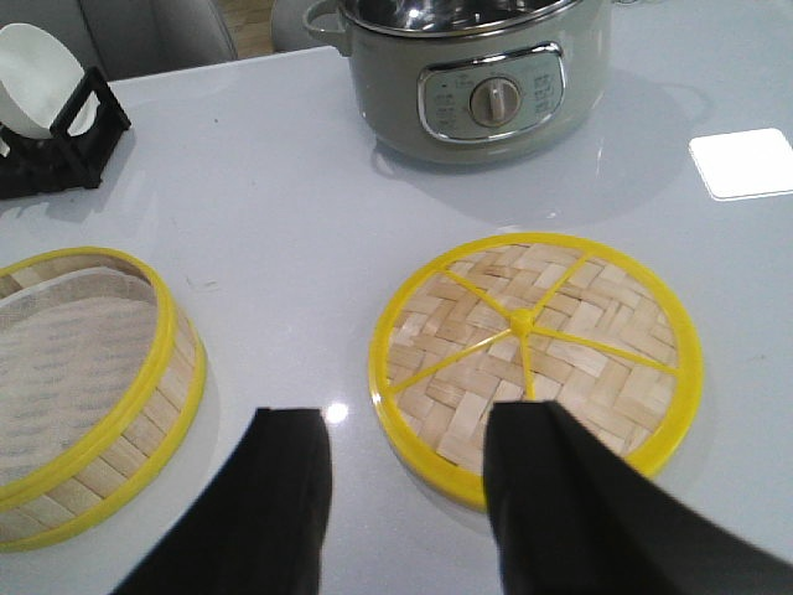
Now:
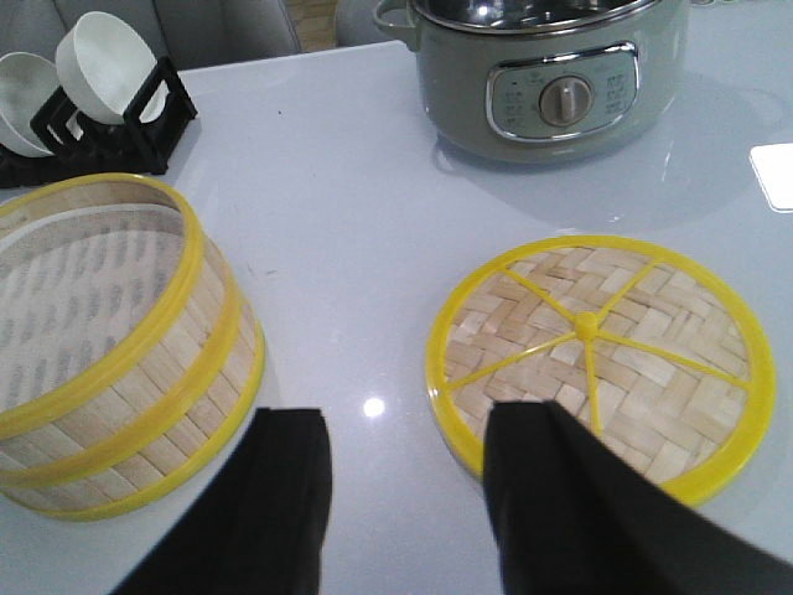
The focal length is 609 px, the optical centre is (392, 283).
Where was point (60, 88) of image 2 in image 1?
out of view
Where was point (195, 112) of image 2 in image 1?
[128, 123]
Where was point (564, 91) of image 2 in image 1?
[493, 92]
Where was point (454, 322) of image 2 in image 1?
[395, 325]
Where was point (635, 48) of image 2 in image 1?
[559, 48]
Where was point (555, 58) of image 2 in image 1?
[484, 60]
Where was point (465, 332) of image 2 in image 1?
[406, 334]
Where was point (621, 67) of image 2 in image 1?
[546, 67]
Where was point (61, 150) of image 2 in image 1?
out of view
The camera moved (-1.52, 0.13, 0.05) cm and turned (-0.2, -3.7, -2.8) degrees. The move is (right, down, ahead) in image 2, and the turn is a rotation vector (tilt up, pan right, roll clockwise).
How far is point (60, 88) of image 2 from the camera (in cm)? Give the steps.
In image 1: out of view, so can't triangulate
Depth ≈ 67.2 cm
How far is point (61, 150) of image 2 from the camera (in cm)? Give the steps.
In image 1: out of view, so can't triangulate
Depth ≈ 68.5 cm
